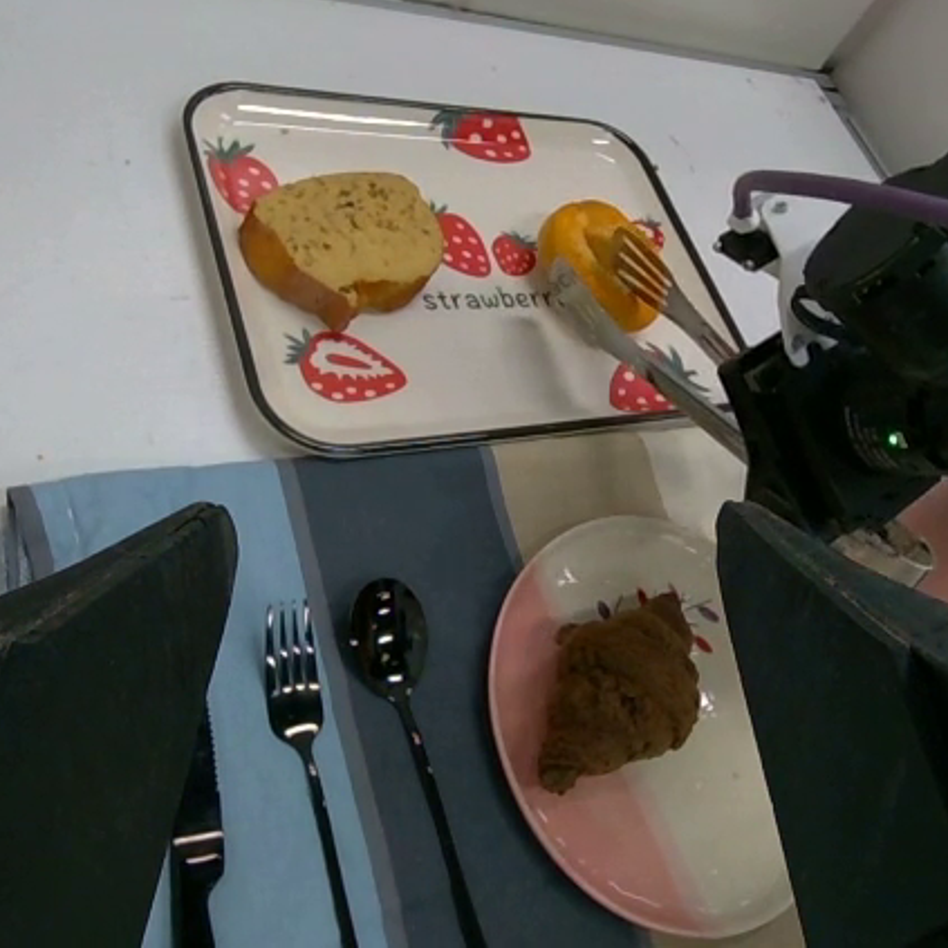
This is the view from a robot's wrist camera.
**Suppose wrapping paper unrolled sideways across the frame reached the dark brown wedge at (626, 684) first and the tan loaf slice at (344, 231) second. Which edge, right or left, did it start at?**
right

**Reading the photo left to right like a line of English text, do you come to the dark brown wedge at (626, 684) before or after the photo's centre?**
after

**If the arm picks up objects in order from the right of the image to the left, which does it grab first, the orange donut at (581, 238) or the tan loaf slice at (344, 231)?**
the orange donut

